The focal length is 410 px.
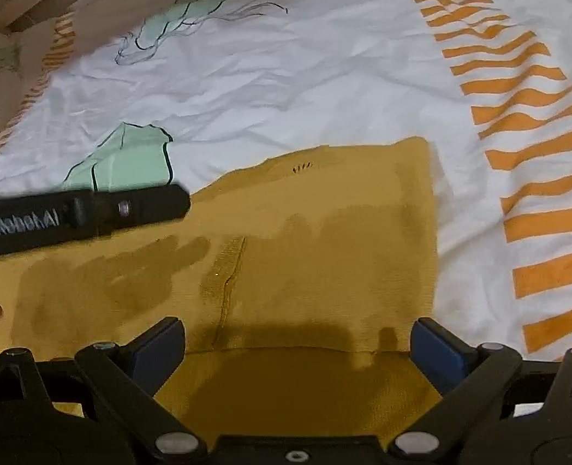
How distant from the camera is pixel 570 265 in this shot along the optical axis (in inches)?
6.55

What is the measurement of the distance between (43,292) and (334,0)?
0.449 meters

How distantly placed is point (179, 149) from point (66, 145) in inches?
10.44

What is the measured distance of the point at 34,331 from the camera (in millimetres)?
275

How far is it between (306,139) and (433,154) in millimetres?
96

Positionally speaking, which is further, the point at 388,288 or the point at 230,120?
the point at 230,120

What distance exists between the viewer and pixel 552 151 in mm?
209

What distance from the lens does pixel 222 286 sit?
8.97 inches

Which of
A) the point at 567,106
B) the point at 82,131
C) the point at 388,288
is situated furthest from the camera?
the point at 82,131

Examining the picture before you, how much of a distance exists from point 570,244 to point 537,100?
0.122 meters

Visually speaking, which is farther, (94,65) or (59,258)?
(94,65)

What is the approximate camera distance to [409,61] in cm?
31.0

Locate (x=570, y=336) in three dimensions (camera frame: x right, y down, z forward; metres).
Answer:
(0.129, 0.048, 0.148)

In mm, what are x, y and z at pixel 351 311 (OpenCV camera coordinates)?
(31, 38, 189)

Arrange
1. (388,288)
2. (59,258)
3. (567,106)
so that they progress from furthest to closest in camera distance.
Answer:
(59,258) → (567,106) → (388,288)

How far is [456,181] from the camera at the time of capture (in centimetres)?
22.6

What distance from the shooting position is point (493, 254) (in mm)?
190

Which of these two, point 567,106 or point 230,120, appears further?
point 230,120

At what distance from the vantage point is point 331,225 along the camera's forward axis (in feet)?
0.743

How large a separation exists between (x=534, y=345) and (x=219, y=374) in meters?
0.155

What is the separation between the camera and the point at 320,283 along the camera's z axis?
20.5 centimetres

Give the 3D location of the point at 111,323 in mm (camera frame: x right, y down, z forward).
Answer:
(-115, 60, 246)

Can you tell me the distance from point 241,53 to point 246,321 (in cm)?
33.4
